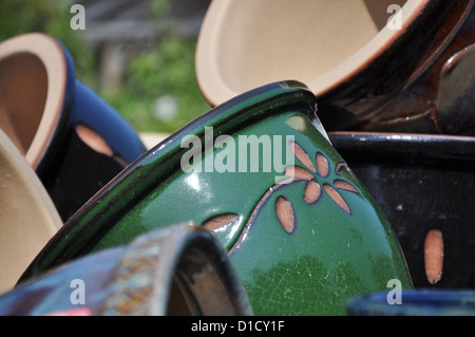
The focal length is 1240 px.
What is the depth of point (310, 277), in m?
1.000
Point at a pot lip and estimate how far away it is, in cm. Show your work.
Location: (160, 169)
Endpoints: (21, 279), (291, 80)
Size in the image = √((291 - 21)² + (279 - 80)²) = 335 px
Actual size ≈ 27.2 cm
Depth = focal length · actual size / size in the image = 1240 · 27.2 / 335 = 100.7 cm
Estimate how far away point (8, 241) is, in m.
1.212
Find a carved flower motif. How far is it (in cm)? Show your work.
Location: (311, 185)
Endpoints: (279, 218), (342, 163)
Size in the image = √((342 - 279)² + (218 - 163)²) = 84 px
Actual size ≈ 7.2 cm
Depth = focal length · actual size / size in the image = 1240 · 7.2 / 84 = 106.3 cm
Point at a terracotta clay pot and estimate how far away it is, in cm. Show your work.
Location: (250, 205)
Endpoints: (105, 186), (390, 227)
Size in the image = √((390 - 105)² + (227 - 186)²) = 288 px
Actual size ≈ 23.9 cm
Depth = focal length · actual size / size in the image = 1240 · 23.9 / 288 = 102.9 cm
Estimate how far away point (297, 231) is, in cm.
102.1
